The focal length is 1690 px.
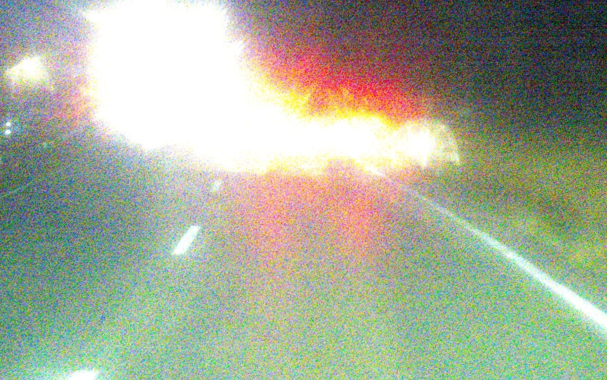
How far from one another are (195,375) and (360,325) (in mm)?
2510

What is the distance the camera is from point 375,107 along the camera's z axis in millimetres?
30204

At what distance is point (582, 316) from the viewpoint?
1285 cm

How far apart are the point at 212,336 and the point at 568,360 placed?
266cm

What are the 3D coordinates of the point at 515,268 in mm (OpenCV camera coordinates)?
(2104, 770, 16740)

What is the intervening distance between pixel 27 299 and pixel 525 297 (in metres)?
4.03

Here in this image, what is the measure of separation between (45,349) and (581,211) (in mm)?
12016

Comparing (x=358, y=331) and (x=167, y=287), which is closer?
(x=358, y=331)

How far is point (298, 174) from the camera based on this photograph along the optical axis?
30154 mm

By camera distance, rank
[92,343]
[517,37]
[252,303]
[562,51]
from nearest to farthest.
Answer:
[92,343]
[252,303]
[562,51]
[517,37]

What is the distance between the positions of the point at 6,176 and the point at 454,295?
17738 millimetres

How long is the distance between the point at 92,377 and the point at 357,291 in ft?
15.9

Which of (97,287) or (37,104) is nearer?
(97,287)

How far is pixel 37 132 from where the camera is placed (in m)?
35.3

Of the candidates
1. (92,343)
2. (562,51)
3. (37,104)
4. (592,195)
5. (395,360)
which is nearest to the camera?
(395,360)

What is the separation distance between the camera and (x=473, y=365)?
33.2 ft

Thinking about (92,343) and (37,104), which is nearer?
(92,343)

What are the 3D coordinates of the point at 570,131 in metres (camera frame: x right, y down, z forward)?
(5.61, -1.21, 35.29)

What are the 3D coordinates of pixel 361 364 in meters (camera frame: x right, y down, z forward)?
(0.35, 1.04, 10.17)

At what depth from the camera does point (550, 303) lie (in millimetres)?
13614

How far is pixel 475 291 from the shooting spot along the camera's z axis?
14.2 meters

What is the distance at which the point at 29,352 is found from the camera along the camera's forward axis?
10.7 meters

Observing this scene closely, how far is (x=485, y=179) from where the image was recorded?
30.6 m
